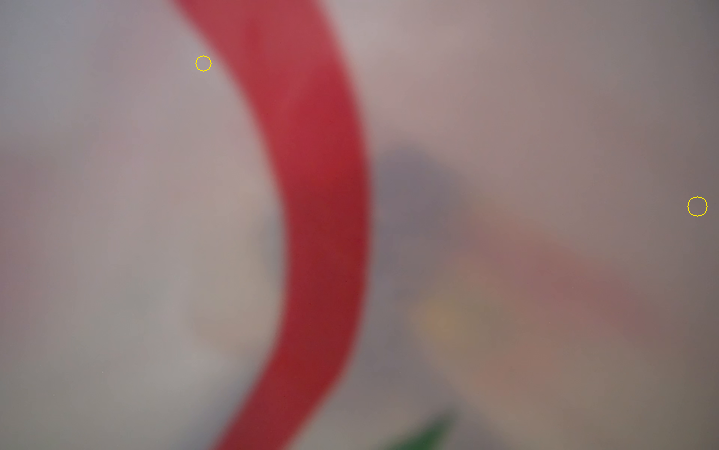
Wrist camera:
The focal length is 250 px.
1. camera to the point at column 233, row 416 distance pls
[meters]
0.074
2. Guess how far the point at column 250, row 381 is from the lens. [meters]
0.086
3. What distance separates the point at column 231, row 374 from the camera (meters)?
0.101
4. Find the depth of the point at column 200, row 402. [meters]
0.098
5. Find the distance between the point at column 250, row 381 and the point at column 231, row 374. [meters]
0.021
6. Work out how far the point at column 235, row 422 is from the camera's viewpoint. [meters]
0.075
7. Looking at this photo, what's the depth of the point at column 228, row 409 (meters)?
0.071
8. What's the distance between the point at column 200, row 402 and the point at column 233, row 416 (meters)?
0.035
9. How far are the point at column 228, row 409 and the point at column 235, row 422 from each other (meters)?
0.008
